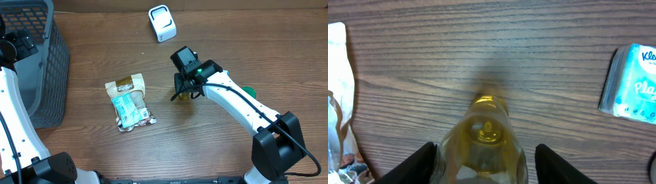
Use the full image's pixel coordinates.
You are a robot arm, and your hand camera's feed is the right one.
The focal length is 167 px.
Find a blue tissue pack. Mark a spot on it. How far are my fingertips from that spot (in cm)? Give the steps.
Where the fingertips would meet: pixel (490, 152), depth ≈ 9.5 cm
Blue tissue pack: pixel (631, 87), depth ≈ 16.4 cm
Forward = object depth - fingertip depth = 16.4 - 9.5 = 6.9 cm
Right of the fingertips ≈ 14.1 cm
Down from the fingertips ≈ -3.8 cm
Distance = sqrt(forward^2 + right^2 + down^2) = sqrt(6.9^2 + 14.1^2 + (-3.8)^2) = 16.2 cm
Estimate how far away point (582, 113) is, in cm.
19.4
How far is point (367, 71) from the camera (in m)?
0.20
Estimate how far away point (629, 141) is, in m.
0.20
